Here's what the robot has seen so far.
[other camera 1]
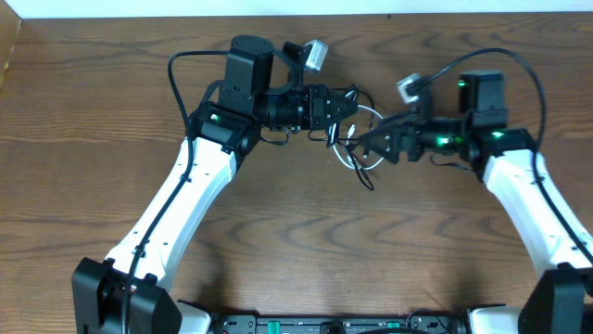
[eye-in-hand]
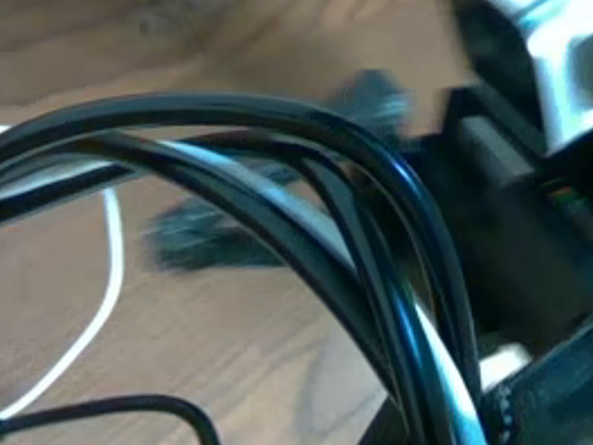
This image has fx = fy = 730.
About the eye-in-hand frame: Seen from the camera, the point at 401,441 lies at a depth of 7.7 centimetres.
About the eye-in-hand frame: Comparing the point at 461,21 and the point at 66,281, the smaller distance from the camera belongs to the point at 461,21.
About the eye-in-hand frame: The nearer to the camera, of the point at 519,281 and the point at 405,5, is the point at 519,281.
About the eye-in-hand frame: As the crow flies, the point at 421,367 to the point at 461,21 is 11.1 centimetres.
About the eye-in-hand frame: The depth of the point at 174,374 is 40.4 centimetres.
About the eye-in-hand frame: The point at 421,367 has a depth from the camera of 7.7 centimetres.
